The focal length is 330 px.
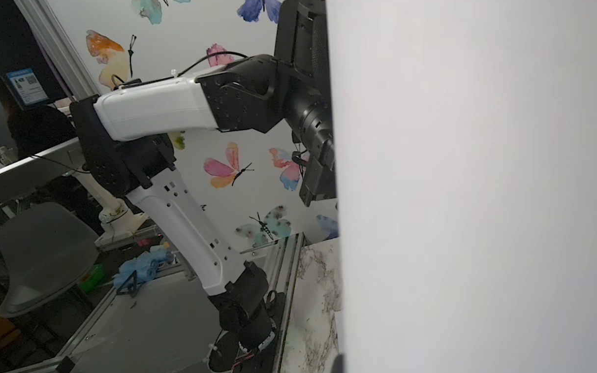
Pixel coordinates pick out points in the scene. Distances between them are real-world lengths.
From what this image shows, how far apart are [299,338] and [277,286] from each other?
16.3 cm

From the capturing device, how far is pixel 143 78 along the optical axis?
76.7 centimetres

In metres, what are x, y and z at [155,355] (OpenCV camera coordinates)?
(-0.282, 0.320, 0.723)

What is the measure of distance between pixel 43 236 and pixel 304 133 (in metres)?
1.709

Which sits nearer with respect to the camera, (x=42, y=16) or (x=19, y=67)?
(x=42, y=16)

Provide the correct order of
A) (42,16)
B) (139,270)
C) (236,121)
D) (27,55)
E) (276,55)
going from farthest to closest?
(139,270)
(27,55)
(42,16)
(236,121)
(276,55)

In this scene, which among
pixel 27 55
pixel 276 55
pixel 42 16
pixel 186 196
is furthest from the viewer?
pixel 27 55

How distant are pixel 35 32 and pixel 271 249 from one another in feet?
2.068

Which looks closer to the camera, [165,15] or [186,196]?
[186,196]

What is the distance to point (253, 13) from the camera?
706 millimetres

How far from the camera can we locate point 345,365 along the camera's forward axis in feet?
0.252

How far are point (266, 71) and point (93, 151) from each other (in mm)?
270

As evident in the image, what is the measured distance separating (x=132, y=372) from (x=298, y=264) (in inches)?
14.85

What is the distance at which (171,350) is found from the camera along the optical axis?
2.355ft

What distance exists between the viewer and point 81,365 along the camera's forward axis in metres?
0.794

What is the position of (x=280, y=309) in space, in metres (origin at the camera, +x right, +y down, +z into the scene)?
(-0.031, 0.232, 0.683)

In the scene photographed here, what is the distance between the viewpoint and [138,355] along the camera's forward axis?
2.442 ft

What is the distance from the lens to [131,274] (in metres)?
1.008

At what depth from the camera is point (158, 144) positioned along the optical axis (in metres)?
0.495

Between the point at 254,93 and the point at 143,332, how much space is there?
2.267 feet

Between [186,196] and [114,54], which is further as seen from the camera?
[114,54]

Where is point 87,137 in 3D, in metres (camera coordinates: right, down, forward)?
(-0.253, -0.057, 0.451)

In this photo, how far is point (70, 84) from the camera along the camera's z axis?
2.472ft
